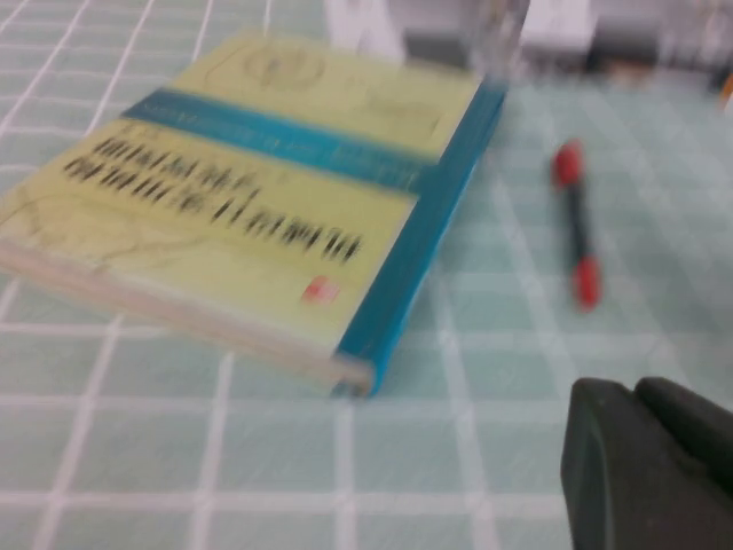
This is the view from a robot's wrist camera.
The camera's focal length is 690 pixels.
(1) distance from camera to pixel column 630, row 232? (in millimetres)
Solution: Pixel column 630, row 232 sits about 391 millimetres away.
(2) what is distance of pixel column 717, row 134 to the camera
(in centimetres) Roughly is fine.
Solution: Close to 51 centimetres.
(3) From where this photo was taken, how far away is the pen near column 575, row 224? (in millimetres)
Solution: Close to 371 millimetres.
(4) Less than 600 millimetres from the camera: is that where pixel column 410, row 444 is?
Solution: yes
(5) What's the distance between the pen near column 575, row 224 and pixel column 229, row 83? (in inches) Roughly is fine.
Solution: About 9 inches, straight-line.
